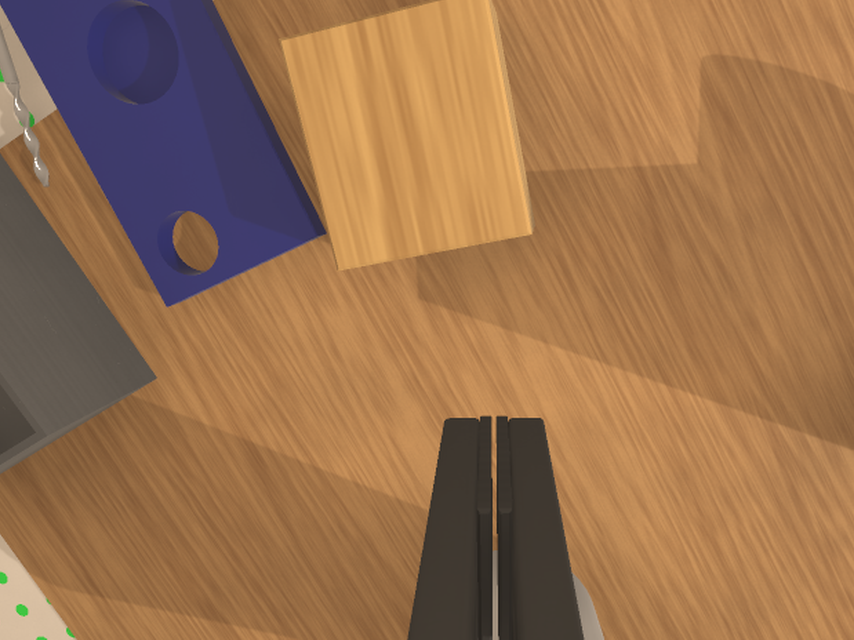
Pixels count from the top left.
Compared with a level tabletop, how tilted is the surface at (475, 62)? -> 0 degrees
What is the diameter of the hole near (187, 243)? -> 2 cm
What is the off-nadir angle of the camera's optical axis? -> 19 degrees
